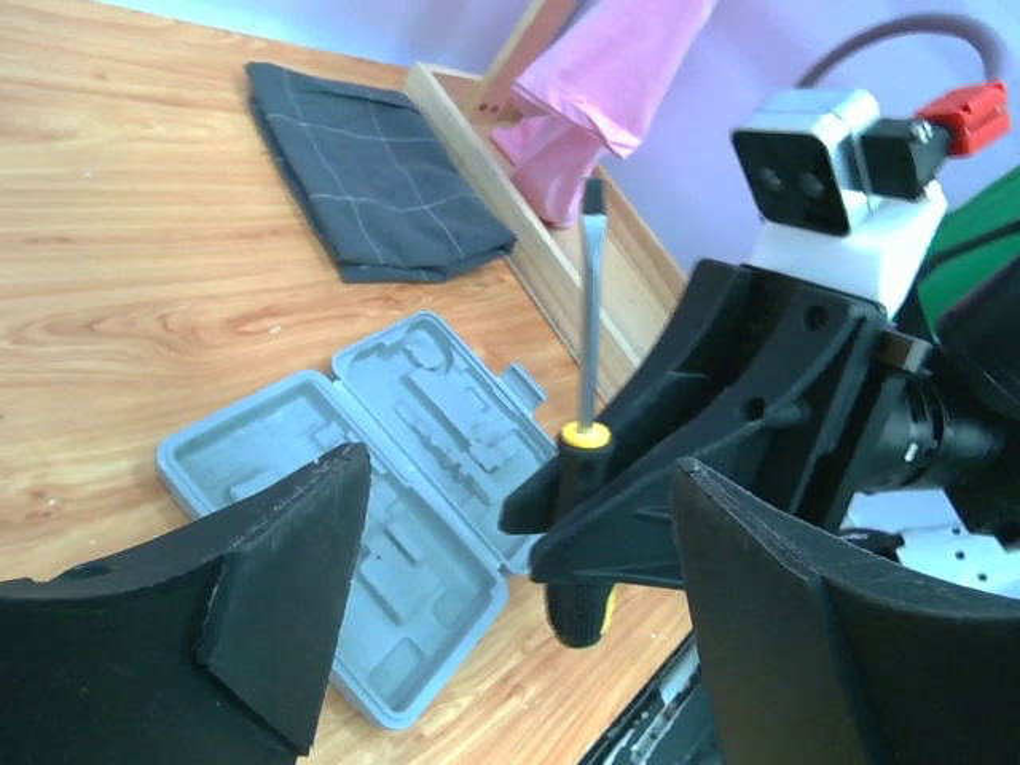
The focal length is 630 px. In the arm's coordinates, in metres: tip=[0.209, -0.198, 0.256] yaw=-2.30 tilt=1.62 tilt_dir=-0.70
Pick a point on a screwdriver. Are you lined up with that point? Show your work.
Screwdriver: pixel (579, 609)
Going straight down, the gripper lands at: (242, 714)
Error right in the picture ≈ 0.058 m
Error up in the picture ≈ -0.002 m
Picture right, in the arm's axes = (cos(yaw), sin(yaw)) = (cos(-2.30), sin(-2.30)) = (-0.666, -0.746)
Picture up, in the arm's axes = (-sin(yaw), cos(yaw)) = (0.746, -0.666)
Move = error right × picture right + error up × picture up = 0.058 × (-0.666, -0.746) + (-0.002) × (0.746, -0.666) = (-0.040, -0.042) m
New position = tip + move = (0.209, -0.198) + (-0.040, -0.042) = (0.169, -0.240) m
Distance to move = √((-0.040)² + (-0.042)²) = 0.058 m
Lined up (within 0.02 m)? 0.058 ≥ 0.02, so no
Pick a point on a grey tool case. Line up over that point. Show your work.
Grey tool case: pixel (455, 439)
Going straight down, the gripper lands at: (242, 714)
Error right in the picture ≈ 0.089 m
Error up in the picture ≈ 0.203 m
Picture right, in the arm's axes = (cos(yaw), sin(yaw)) = (cos(-2.30), sin(-2.30)) = (-0.666, -0.746)
Picture up, in the arm's axes = (-sin(yaw), cos(yaw)) = (0.746, -0.666)
Move = error right × picture right + error up × picture up = 0.089 × (-0.666, -0.746) + 0.203 × (0.746, -0.666) = (0.092, -0.202) m
New position = tip + move = (0.209, -0.198) + (0.092, -0.202) = (0.301, -0.400) m
Distance to move = √(0.092² + (-0.202)²) = 0.222 m
Lined up before the move (within 0.02 m)? 0.222 ≥ 0.02, so no
